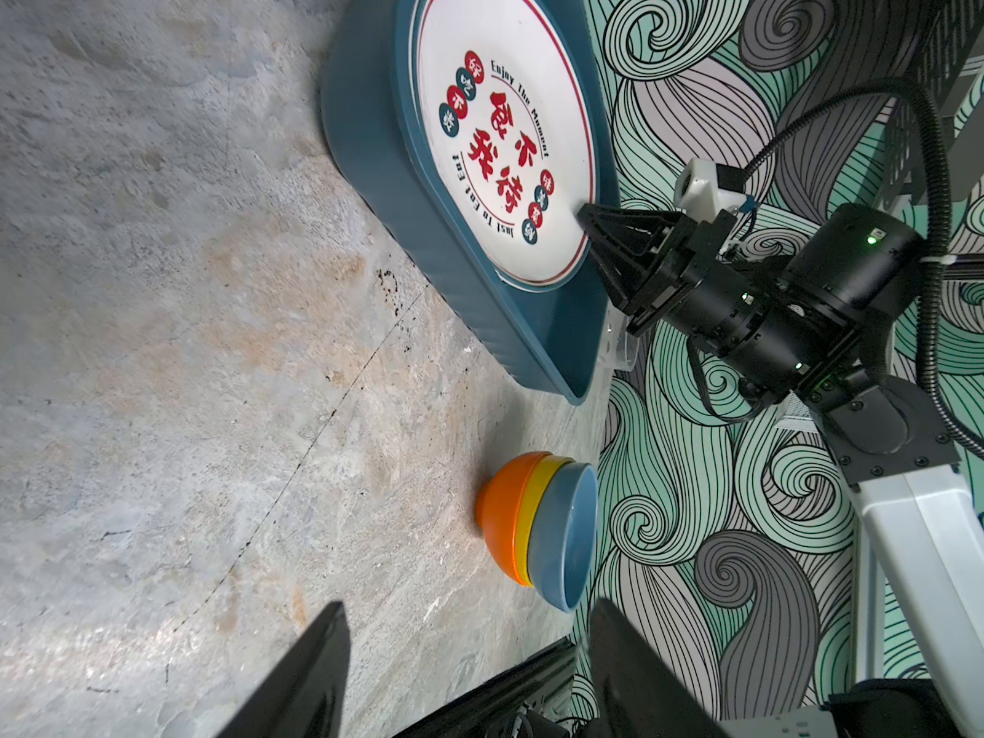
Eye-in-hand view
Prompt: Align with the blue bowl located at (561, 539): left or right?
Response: right

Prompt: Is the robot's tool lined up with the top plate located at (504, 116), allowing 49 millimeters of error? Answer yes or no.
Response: no

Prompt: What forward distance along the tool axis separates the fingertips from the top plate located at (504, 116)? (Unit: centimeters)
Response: around 29.4 centimeters

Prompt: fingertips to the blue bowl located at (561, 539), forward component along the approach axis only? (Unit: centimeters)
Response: around 17.1 centimeters

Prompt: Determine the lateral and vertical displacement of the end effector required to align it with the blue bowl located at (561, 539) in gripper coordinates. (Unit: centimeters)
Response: 7.4 centimeters to the right, then 15.7 centimeters down

